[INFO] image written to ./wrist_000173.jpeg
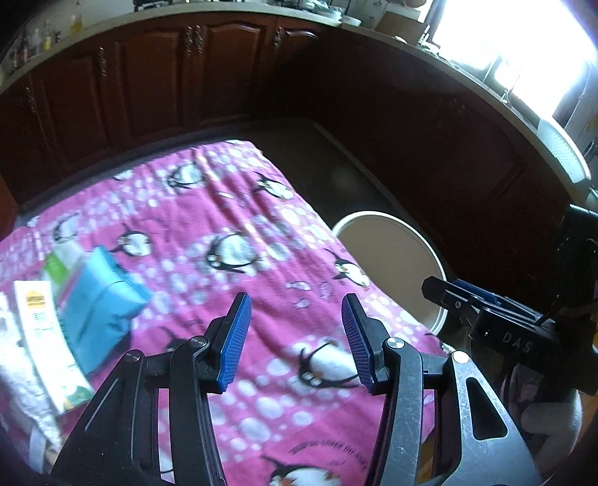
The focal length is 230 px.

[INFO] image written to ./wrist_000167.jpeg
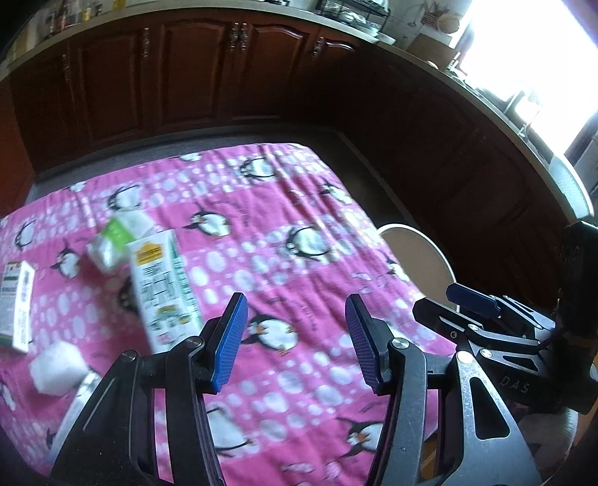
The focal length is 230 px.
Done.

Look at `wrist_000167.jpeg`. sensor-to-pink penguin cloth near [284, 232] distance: 27 centimetres.
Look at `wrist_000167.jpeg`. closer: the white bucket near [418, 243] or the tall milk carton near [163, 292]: The tall milk carton.
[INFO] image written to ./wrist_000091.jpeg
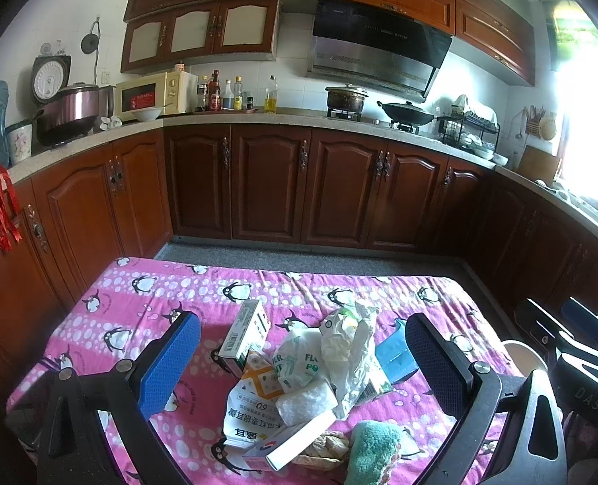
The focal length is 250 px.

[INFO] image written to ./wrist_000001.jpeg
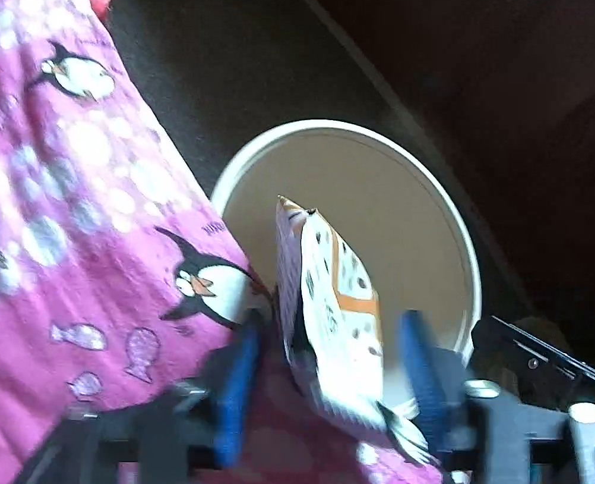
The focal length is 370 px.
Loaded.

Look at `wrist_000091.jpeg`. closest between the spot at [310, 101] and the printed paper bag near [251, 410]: The printed paper bag near [251, 410].
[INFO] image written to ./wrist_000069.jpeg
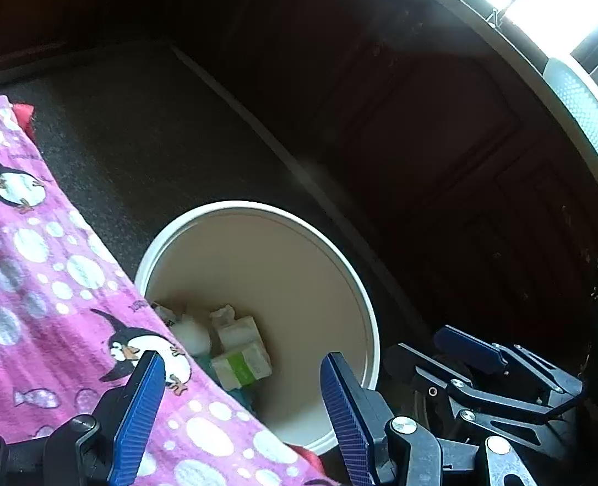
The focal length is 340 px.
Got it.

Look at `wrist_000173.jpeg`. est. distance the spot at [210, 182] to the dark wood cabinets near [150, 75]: 95 centimetres.
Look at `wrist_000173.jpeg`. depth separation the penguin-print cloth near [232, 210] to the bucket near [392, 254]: 23 centimetres.
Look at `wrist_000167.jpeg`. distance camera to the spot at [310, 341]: 21 centimetres.
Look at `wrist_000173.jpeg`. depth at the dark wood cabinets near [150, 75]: 66 centimetres.
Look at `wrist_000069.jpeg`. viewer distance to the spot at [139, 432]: 7 centimetres.
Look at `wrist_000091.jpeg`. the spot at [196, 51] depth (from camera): 108 centimetres.
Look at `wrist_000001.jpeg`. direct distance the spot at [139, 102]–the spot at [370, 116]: 94 centimetres.
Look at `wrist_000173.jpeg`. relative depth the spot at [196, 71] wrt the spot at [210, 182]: 51 centimetres.
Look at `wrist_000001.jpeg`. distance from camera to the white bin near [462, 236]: 35 centimetres.
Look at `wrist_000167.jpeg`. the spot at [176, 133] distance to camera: 101 centimetres.
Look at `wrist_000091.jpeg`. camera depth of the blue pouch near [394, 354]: 29 centimetres.
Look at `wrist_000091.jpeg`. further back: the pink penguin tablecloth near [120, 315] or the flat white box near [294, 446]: The pink penguin tablecloth.
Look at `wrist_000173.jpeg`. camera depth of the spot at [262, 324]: 20 centimetres.
